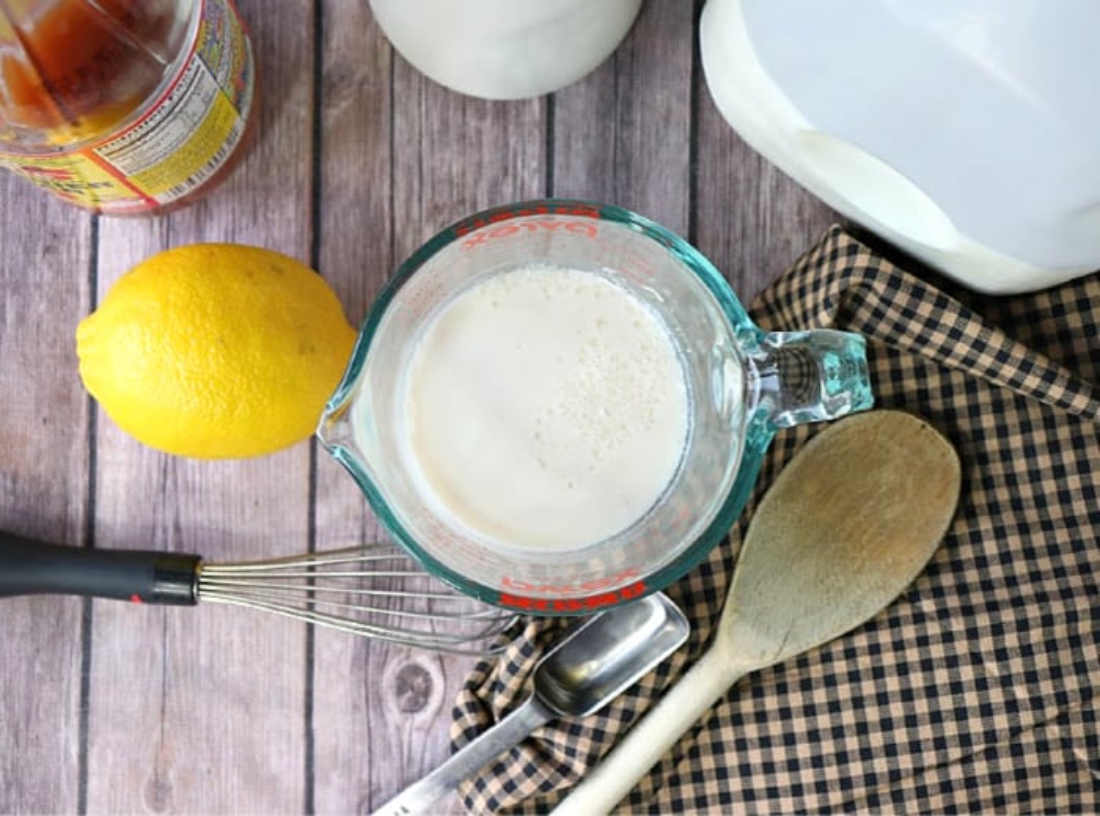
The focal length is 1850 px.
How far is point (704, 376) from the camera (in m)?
0.477
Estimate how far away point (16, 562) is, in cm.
54.1
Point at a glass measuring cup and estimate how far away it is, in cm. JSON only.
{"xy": [714, 403], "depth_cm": 47.5}
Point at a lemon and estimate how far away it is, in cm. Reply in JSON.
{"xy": [216, 351], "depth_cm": 49.9}
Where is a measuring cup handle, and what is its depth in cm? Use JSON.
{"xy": [810, 376], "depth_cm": 44.9}
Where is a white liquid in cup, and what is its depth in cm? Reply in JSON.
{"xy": [544, 408], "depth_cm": 47.0}
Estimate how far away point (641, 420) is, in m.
0.473
